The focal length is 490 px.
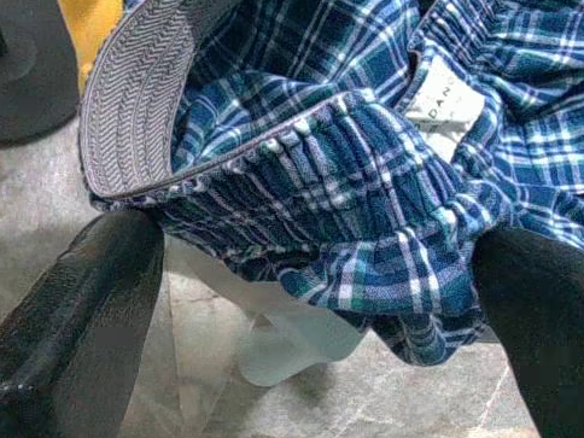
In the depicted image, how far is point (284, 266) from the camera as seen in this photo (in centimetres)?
10.5

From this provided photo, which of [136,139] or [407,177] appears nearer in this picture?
[407,177]

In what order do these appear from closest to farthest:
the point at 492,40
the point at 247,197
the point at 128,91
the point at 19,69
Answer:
the point at 247,197 → the point at 128,91 → the point at 492,40 → the point at 19,69

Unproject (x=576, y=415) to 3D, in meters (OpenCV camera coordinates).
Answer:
(0.042, 0.029, 0.072)

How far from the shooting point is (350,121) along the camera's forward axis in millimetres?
86

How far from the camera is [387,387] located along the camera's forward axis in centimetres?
78.1

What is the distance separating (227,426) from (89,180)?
669 millimetres

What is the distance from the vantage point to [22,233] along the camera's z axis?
2.305 ft

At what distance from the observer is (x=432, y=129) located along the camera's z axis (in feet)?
0.521

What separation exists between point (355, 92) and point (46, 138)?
0.772m

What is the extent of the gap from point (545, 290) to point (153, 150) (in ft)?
0.325

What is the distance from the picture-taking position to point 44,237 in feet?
2.326

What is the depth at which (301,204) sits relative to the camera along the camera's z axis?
91mm

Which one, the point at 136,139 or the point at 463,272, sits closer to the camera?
the point at 463,272

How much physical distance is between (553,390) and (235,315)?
68.7cm

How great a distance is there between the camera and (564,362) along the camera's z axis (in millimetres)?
74

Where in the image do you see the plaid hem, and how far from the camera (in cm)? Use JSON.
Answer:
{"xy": [385, 126], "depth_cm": 8.7}

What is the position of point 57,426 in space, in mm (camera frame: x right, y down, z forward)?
(-28, 25, 59)
